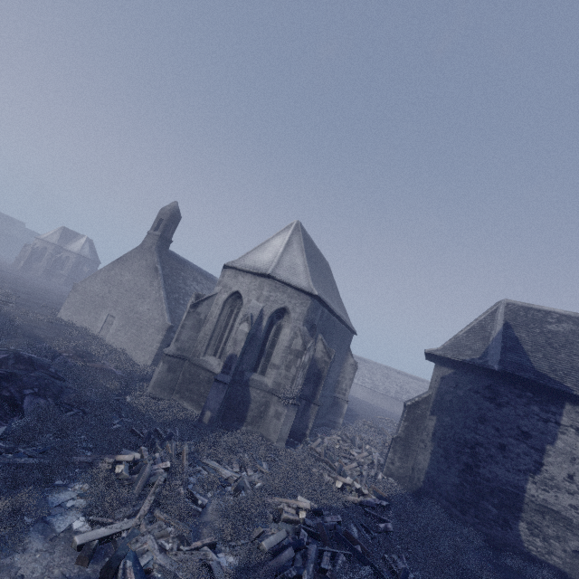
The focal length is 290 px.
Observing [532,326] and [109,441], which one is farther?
[532,326]

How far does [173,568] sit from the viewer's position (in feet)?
17.1

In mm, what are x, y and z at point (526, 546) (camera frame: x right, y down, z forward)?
(9370, 10155, 11422)

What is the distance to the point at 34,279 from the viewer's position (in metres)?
53.8

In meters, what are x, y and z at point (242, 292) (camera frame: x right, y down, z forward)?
(-2.44, 0.16, 14.84)

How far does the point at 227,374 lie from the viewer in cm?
1264

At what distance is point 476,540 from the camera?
36.6ft

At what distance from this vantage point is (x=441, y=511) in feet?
41.4

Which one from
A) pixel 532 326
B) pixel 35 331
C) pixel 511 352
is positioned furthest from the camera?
pixel 35 331

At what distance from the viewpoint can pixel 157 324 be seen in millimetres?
20656

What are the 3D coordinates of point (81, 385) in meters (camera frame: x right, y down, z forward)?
(-8.03, 3.73, 11.20)

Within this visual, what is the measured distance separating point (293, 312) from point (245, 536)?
946cm

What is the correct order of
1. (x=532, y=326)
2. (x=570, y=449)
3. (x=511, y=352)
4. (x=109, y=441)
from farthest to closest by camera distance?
(x=532, y=326), (x=511, y=352), (x=570, y=449), (x=109, y=441)

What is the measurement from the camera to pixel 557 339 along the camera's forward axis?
47.2ft

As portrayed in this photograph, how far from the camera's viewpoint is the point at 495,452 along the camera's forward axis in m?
12.7

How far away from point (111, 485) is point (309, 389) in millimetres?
11150

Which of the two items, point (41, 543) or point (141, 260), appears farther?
point (141, 260)

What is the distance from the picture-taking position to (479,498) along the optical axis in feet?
40.7

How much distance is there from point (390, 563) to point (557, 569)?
9.23 metres

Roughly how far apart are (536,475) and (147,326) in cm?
2301

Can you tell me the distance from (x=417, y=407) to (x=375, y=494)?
616 centimetres

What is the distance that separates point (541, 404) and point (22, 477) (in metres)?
17.8

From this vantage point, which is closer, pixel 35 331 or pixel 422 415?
pixel 422 415
